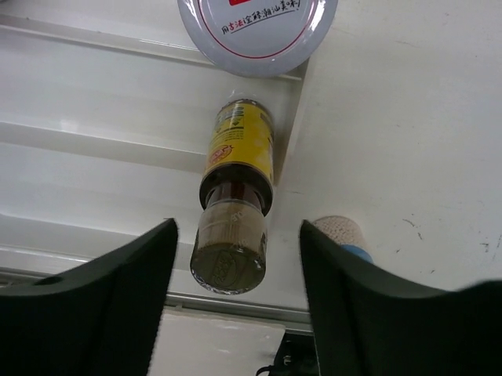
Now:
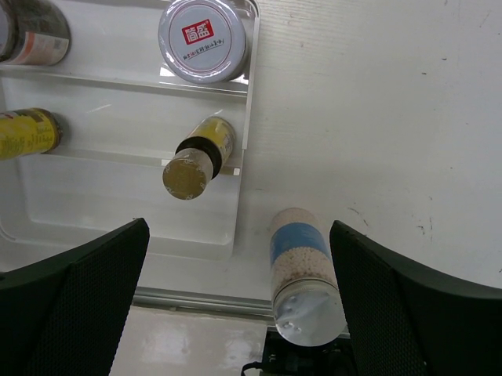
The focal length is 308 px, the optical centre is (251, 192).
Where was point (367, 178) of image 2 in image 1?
[436, 187]
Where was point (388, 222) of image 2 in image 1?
[448, 237]
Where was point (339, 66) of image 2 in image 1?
[438, 34]
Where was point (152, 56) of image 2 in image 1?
[155, 0]
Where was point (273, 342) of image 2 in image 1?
[289, 344]
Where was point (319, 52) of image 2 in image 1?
[414, 10]
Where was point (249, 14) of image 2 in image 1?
out of view
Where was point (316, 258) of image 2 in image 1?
hidden
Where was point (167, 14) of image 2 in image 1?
out of view
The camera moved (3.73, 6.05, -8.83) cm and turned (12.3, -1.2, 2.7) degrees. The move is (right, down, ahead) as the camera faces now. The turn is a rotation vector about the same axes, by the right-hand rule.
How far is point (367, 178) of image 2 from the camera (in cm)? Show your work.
Match in image 1: (436, 187)
Lens distortion: small
Without the rotation = (436, 187) rotated by (-12.3, 1.2, -2.7) degrees = (449, 245)
Shift in x = 449 - 367 = 82 px
Pixels from centre = 449 - 251 = 198 px
Depth = (focal length × move right - pixels from centre × move ahead) / shift = (308 × 3.73 - 198 × (-8.83)) / 82 = (1148.84 - (-1748.34)) / 82 = 2897.18 / 82 = 35.3 cm
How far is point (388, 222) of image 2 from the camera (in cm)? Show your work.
Match in image 1: (448, 237)
Lens distortion: small
Without the rotation = (448, 237) rotated by (-12.3, 1.2, -2.7) degrees = (472, 299)
Shift in x = 472 - 388 = 84 px
Pixels from centre = 472 - 251 = 221 px
Depth = (focal length × move right - pixels from centre × move ahead) / shift = (308 × 3.73 - 221 × (-8.83)) / 84 = (1148.84 - (-1951.43)) / 84 = 3100.27 / 84 = 36.9 cm
